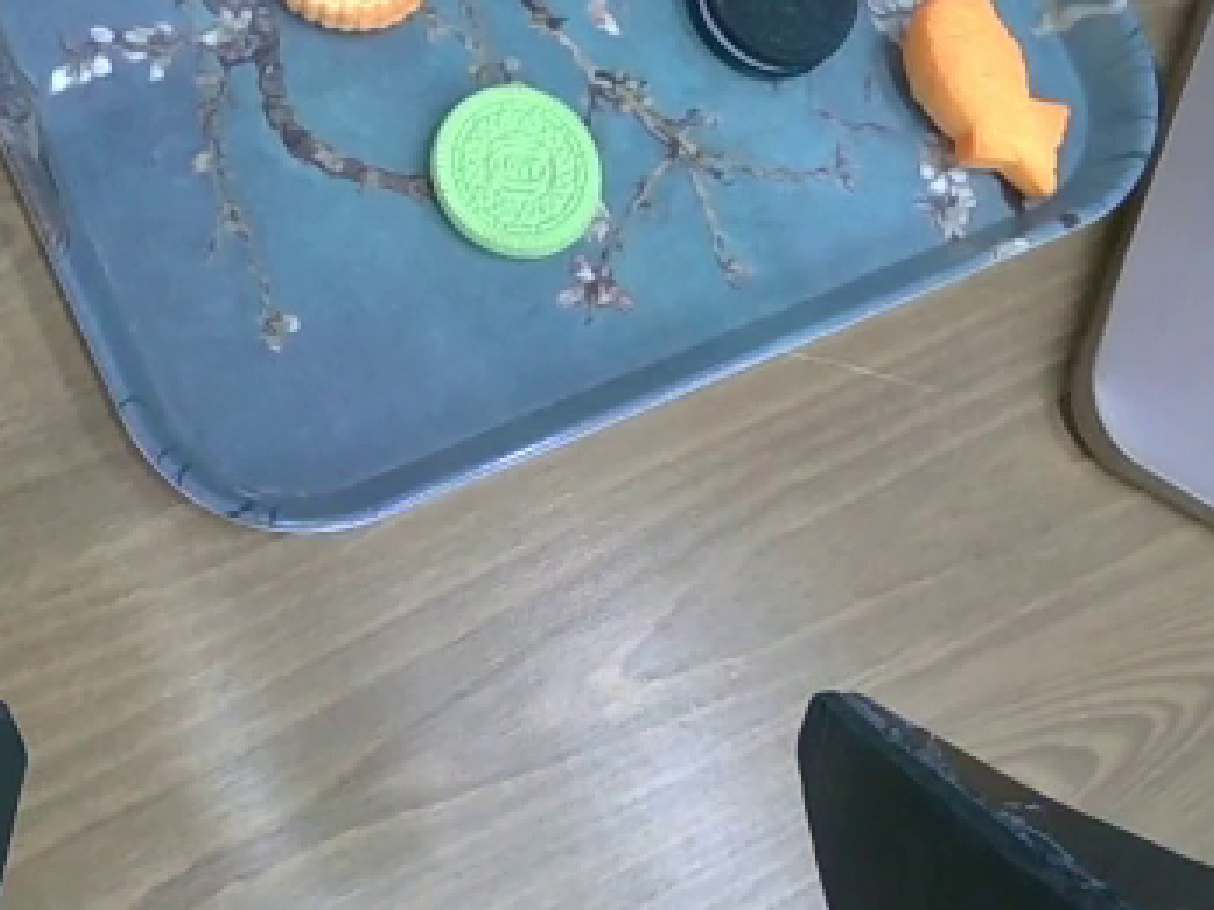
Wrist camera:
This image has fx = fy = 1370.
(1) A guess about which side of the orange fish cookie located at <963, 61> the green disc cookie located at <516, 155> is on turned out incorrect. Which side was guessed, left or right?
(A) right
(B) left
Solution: (A)
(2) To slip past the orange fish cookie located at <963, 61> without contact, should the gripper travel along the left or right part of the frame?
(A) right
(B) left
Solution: (B)
